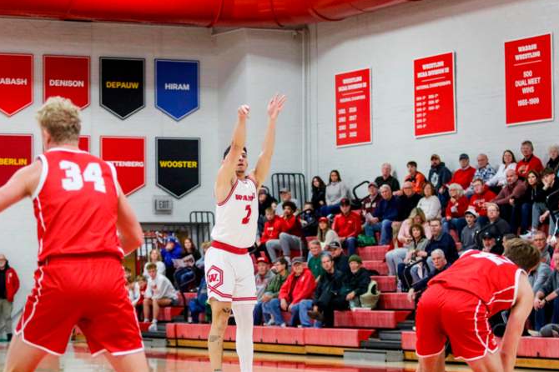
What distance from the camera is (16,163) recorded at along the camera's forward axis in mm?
25805

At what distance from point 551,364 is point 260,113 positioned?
13217 millimetres

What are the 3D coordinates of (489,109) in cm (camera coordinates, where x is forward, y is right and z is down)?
(2137, 422, -154)

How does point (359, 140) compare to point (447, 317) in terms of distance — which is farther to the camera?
point (359, 140)

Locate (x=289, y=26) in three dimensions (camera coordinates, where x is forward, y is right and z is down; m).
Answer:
(26.14, 0.26, -3.93)

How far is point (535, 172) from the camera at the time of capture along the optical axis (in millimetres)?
17961

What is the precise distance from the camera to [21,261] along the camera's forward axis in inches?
1016

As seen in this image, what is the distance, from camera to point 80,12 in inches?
929

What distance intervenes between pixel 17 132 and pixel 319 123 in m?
7.39

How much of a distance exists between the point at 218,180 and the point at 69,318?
466 cm

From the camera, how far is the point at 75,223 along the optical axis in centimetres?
517

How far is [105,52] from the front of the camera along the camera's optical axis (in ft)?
87.3

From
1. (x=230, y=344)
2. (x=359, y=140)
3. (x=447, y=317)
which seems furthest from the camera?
(x=359, y=140)

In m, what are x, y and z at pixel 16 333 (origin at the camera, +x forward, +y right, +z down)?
(5.27, -1.31, 0.73)

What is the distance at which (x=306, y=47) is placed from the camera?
86.5ft

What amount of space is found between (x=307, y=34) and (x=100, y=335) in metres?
21.6

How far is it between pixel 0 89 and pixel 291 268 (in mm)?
9620

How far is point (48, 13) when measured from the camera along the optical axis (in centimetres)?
2348

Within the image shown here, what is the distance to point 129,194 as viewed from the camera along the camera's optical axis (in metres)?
26.3

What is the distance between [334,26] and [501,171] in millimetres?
7200

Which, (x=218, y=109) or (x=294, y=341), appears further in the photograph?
(x=218, y=109)

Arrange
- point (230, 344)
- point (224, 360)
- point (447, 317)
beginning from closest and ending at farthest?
1. point (447, 317)
2. point (224, 360)
3. point (230, 344)

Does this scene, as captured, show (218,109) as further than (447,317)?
Yes
